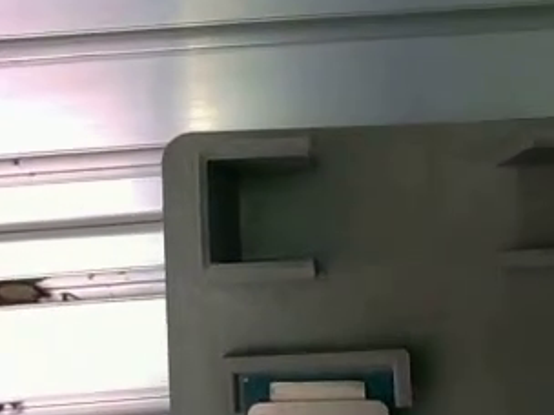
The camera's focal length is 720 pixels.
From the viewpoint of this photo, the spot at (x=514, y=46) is 238mm away.
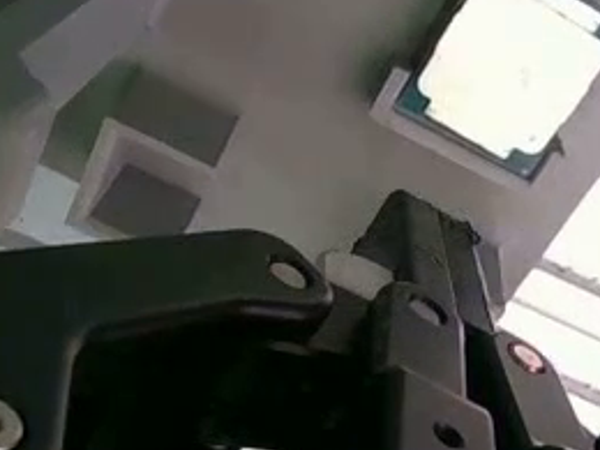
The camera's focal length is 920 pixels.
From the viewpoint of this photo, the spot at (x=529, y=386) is 116mm away.
